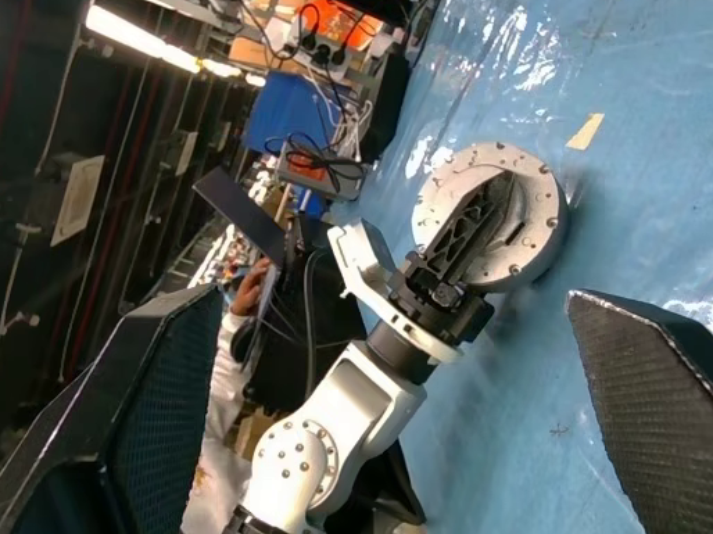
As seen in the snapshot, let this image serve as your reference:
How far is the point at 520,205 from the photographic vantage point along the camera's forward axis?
304 millimetres

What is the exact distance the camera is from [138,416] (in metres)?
0.065

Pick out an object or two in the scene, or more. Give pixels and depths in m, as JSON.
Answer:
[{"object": "motor housing", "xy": [537, 197], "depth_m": 0.304}]

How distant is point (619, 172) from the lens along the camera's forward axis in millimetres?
299

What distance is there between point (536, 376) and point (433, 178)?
0.139 metres

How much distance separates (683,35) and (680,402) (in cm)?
28.5

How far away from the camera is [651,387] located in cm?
8.1

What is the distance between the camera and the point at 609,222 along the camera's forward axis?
291 mm

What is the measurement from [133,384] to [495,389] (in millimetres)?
297

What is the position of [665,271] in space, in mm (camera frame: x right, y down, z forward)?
(131, 2, 241)

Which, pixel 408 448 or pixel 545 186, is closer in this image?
pixel 545 186

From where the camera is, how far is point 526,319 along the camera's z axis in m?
0.331

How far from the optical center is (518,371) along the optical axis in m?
0.320

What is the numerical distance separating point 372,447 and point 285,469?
52mm

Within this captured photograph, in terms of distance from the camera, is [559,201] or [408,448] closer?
[559,201]

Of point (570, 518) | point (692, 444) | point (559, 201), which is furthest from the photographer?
point (559, 201)

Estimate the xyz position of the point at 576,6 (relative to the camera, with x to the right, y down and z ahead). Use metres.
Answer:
(0.165, -0.195, 0.415)

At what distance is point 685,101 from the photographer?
0.269m
